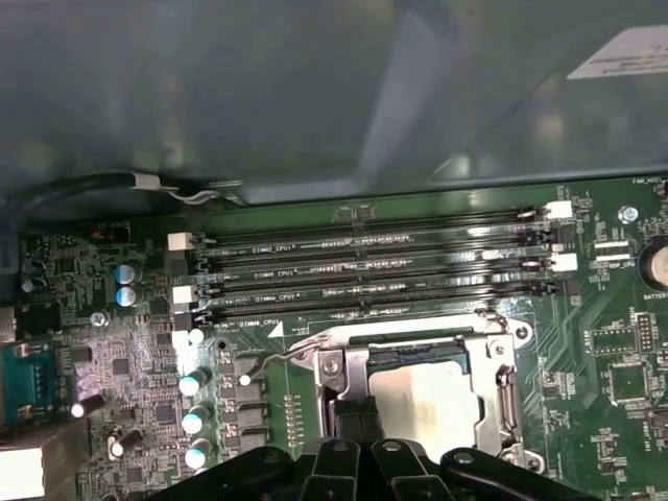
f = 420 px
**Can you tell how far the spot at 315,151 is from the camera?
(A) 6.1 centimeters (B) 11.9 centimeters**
B

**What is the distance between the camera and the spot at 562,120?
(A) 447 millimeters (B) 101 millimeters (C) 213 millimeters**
B

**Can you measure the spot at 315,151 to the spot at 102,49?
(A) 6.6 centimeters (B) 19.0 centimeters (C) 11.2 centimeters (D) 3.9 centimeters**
A

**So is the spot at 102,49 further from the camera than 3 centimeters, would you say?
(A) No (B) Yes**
B

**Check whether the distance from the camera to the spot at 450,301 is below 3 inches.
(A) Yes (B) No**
B

